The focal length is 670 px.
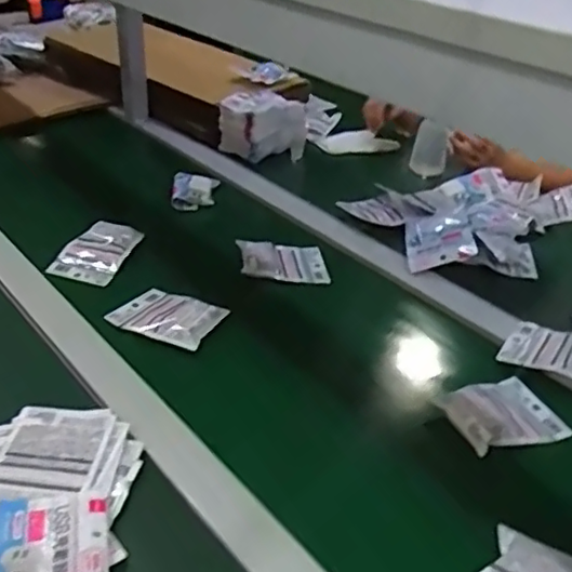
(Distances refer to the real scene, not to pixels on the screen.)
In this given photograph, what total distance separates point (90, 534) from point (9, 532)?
0.216ft

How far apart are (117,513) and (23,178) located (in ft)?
3.581

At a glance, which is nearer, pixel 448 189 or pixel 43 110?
pixel 448 189

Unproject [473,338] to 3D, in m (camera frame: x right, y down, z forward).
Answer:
(0.241, 0.068, 0.863)

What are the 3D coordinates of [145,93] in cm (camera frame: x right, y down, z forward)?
(-29.0, -39.7, 135.8)

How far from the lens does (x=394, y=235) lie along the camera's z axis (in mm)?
1064

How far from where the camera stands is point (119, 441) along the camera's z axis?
664mm

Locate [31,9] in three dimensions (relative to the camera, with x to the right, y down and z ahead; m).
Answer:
(-0.753, -0.820, 1.942)

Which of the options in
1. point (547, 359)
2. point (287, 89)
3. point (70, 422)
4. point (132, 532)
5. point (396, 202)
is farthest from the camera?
point (287, 89)

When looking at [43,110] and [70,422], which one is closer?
[70,422]

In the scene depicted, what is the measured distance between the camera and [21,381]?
0.876m

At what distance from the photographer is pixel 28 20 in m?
1.934

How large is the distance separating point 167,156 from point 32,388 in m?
0.778

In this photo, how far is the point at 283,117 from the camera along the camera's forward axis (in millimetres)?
1259

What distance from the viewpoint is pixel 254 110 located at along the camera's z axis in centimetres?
121.9

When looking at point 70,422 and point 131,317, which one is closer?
point 70,422

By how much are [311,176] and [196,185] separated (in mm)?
253

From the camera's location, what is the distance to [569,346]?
82.2 centimetres

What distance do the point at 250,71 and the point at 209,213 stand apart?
42.8 cm

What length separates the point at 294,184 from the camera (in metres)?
1.308

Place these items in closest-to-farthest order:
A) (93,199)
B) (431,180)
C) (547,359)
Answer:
(547,359) < (431,180) < (93,199)

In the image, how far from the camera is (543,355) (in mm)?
816

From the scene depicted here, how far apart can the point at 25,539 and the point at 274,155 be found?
0.894 meters
